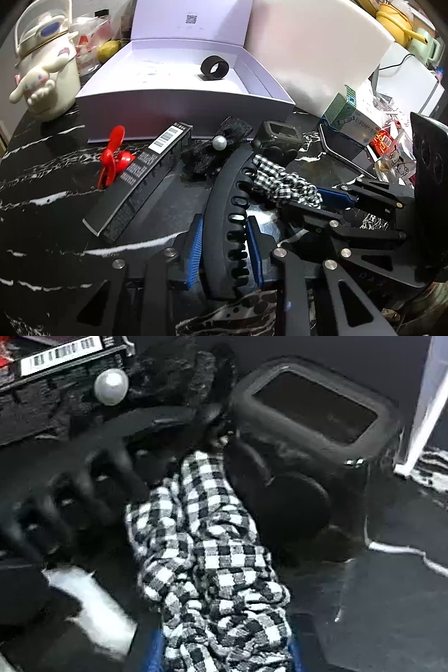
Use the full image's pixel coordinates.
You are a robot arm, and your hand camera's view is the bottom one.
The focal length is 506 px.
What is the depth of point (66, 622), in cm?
14.1
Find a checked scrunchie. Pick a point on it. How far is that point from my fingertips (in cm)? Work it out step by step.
Where the fingertips would meet: pixel (230, 633), depth ≈ 12.9 cm
Checked scrunchie: pixel (216, 591), depth ≈ 12.1 cm
Forward = object depth - fingertip depth = 12.1 - 12.9 = -0.8 cm
Right of the fingertips ≈ -0.4 cm
Down from the fingertips ≈ -1.3 cm
Straight-line distance = sqrt(forward^2 + right^2 + down^2) = sqrt((-0.8)^2 + (-0.4)^2 + (-1.3)^2) = 1.6 cm
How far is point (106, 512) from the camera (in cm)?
14.4
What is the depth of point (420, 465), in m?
0.165
